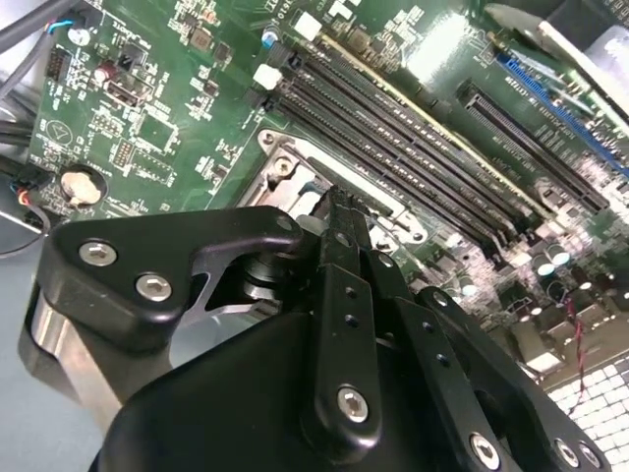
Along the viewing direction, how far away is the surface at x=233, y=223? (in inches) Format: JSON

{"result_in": 3.9}

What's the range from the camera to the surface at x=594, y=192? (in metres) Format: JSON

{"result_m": 0.176}

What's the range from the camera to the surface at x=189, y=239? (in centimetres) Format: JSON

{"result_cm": 8.5}

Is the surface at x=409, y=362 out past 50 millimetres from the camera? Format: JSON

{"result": true}

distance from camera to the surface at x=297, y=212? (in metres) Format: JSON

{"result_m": 0.197}

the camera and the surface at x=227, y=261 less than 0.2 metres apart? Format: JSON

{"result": true}

